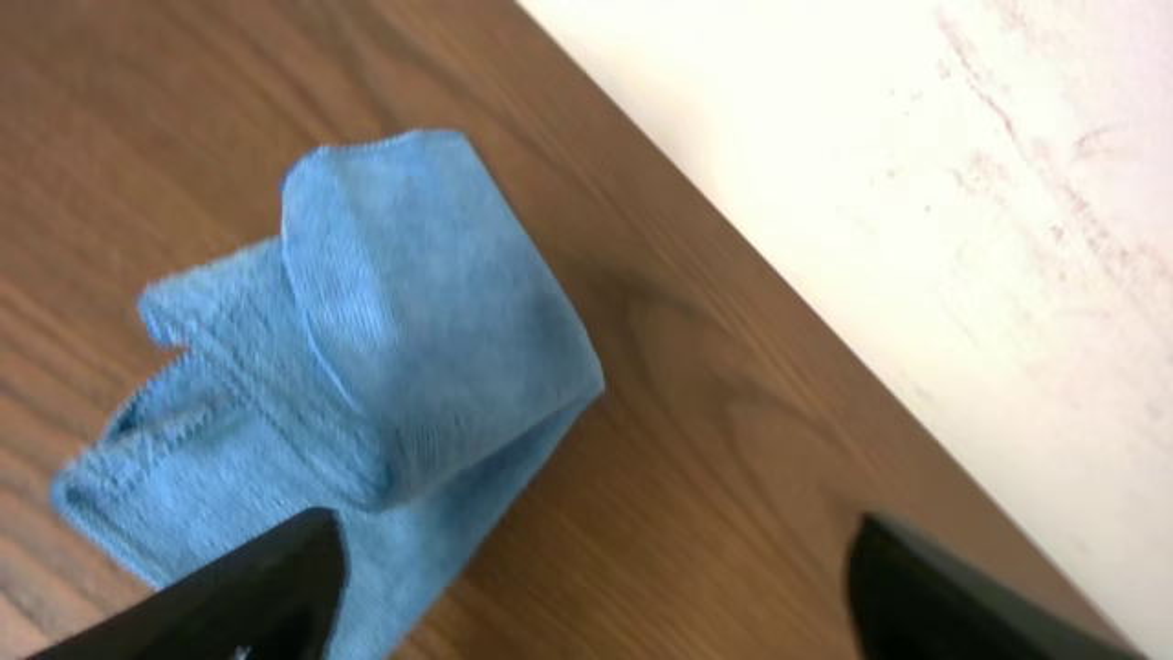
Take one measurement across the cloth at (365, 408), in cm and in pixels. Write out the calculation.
True size: about 15.3 cm
Edges: (191, 271), (500, 514)
Apparent size = sqrt((500 - 191)^2 + (514 - 271)^2) = 393 px
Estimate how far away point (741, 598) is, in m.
0.313
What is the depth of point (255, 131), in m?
0.252
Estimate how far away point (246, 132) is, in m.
0.250
